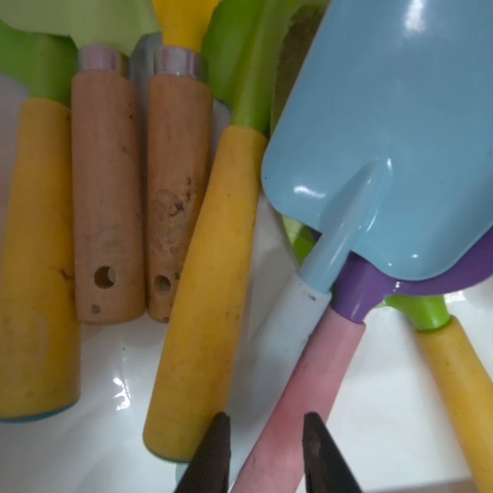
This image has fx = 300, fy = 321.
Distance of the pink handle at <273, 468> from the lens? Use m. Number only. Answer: 0.106
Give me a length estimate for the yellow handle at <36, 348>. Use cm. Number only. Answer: 9.9
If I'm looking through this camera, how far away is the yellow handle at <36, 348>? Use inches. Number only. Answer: 3.8
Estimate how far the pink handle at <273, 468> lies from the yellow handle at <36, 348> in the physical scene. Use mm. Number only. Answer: 88
